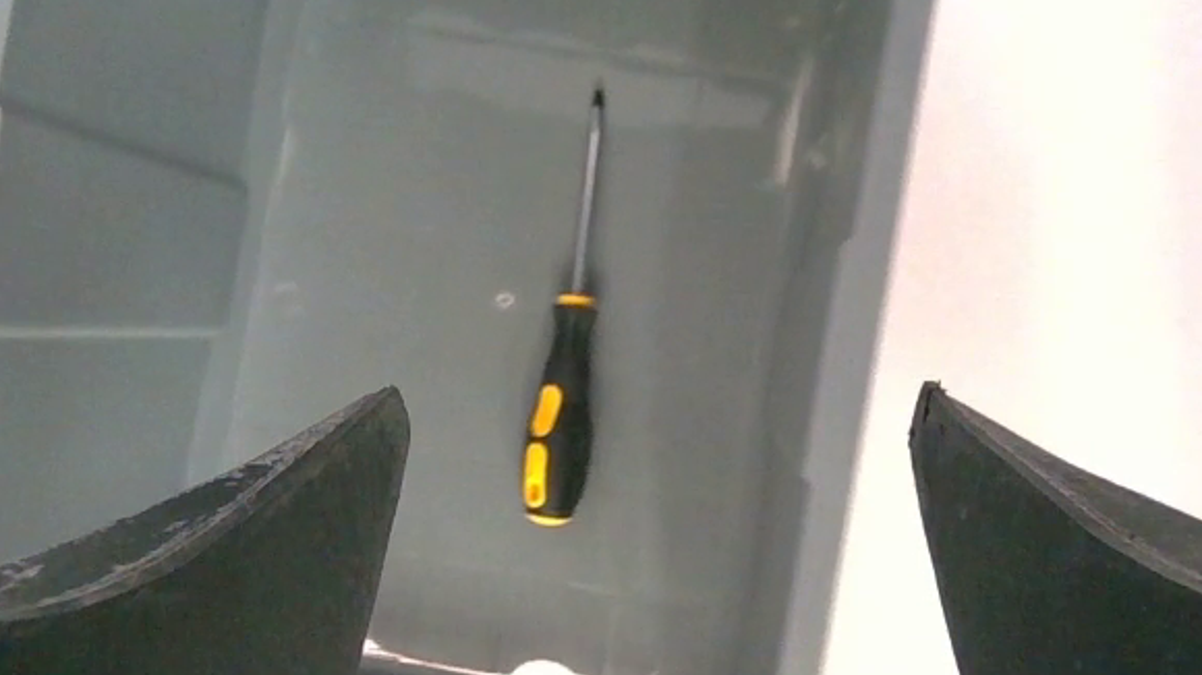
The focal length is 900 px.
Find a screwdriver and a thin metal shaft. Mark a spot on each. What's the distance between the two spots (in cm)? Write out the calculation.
Screwdriver: pixel (558, 437), depth ≈ 39.3 cm
Thin metal shaft: pixel (595, 133), depth ≈ 42.2 cm
Gap in the image plane ≈ 14.0 cm
Depth gap = 42.2 − 39.3 = 2.9 cm
Straight-line distance = √(gap in the image plane² + depth gap²) = √(14.0² + 2.9²) = 14.3 cm
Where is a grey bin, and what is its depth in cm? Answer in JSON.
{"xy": [313, 7], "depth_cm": 42.8}
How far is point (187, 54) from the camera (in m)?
0.353
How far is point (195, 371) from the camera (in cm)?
39.6
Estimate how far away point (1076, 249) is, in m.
0.417
